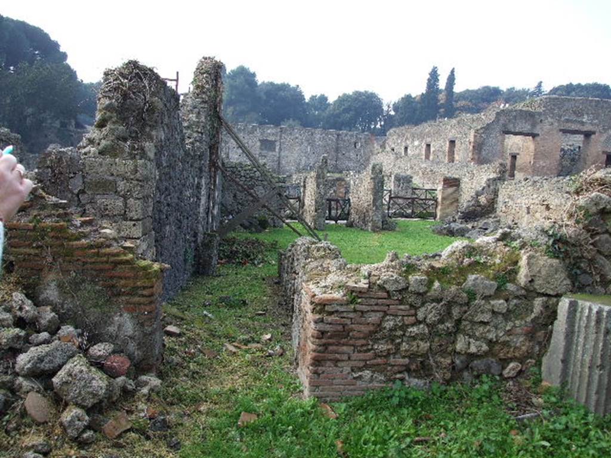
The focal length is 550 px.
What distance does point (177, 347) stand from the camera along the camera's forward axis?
18.0ft

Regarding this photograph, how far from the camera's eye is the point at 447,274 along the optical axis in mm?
4836

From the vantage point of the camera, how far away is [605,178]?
5.11 m

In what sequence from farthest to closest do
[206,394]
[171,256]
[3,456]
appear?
[171,256]
[206,394]
[3,456]

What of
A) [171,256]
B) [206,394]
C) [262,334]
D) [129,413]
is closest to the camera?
[129,413]

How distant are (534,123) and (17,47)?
135ft

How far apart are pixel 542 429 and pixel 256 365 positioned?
278cm

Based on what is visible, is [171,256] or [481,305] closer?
[481,305]

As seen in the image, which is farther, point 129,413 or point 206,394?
point 206,394

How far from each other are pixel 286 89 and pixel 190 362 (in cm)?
7624

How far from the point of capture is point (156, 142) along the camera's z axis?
274 inches

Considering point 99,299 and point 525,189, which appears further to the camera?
point 525,189

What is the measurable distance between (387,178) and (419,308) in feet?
94.0

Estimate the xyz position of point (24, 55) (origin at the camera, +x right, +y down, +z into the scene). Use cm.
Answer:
(-2391, -1476, 4684)

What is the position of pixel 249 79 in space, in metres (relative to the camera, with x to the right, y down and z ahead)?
(-8.04, -21.64, 79.31)

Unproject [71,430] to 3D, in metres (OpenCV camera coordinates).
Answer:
(-1.45, 1.24, 3.40)

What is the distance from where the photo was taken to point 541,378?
4590 mm

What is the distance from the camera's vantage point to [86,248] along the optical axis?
4.40m

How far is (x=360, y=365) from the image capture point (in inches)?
181

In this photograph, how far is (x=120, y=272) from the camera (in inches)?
174

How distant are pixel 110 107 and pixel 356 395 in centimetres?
430

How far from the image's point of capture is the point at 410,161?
39719mm

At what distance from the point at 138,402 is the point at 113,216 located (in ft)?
9.27
